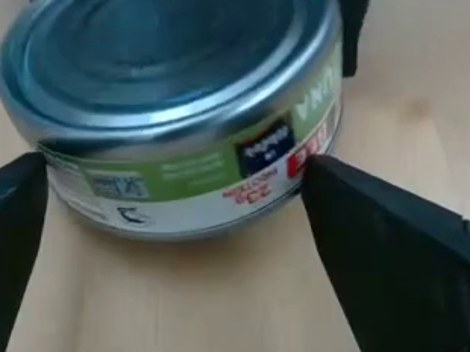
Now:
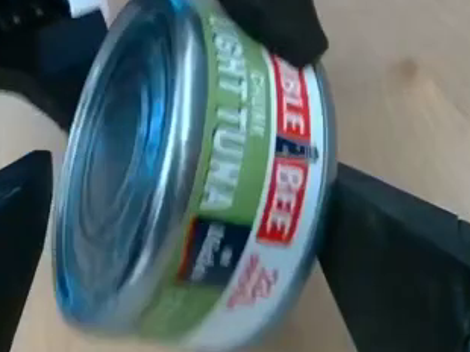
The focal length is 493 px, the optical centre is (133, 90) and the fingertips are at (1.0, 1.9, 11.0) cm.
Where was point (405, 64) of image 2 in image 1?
[420, 103]
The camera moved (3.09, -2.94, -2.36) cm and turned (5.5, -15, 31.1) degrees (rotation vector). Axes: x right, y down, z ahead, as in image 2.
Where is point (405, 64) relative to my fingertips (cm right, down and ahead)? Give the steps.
In image 1: (420, 103)
Lens distortion: small
With the camera's turn undone = (420, 103) rotated by (-5.5, 15, -31.1) degrees = (587, -65)
Parallax in x = 587 - 405 = 182 px
Pixels from centre = 587 - 133 = 454 px
Depth = (focal length * move right - pixels from centre * move ahead) / parallax = (493 * 3.09 - 454 * (-2.36)) / 182 = (1523.37 - (-1071.44)) / 182 = 2594.81 / 182 = 14.3 cm
Right of the camera = (x - centre x) * depth / focal length = (405 - 133) * 14.3 / 493 = 7.9 cm
Down from the camera = (y - centre y) * depth / focal length = (64 - 90) * 14.3 / 493 = -0.8 cm
From the fingertips = (right, down, depth) - fingertips = (7.9, -0.8, 14.3) - (1.0, 1.9, 11.0) = (6.9, -2.7, 3.3) cm
Between the fingers? no
